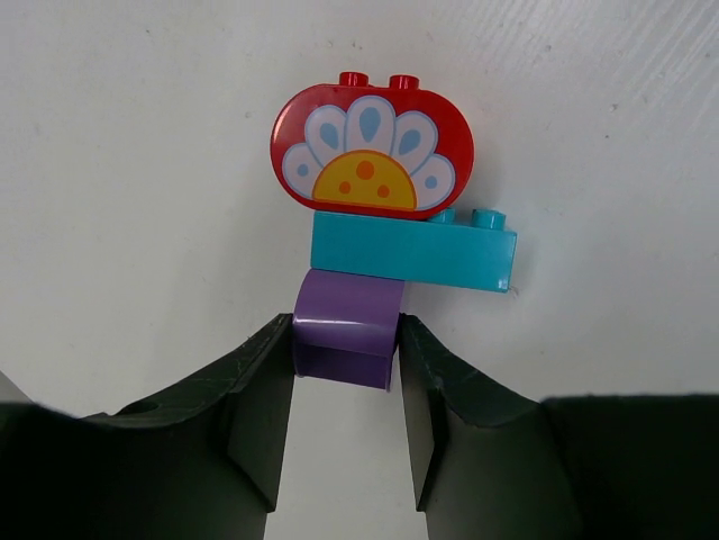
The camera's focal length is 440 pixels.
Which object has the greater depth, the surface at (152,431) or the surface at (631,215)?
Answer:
The surface at (631,215)
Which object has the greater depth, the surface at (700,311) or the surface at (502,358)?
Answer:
The surface at (502,358)
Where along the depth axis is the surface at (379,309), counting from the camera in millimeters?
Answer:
133 mm
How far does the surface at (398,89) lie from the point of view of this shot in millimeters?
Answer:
133 mm
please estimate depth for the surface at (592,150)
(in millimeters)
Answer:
146 mm
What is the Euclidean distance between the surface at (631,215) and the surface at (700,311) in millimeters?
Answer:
39 mm
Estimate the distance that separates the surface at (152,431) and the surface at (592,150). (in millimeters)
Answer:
152 mm
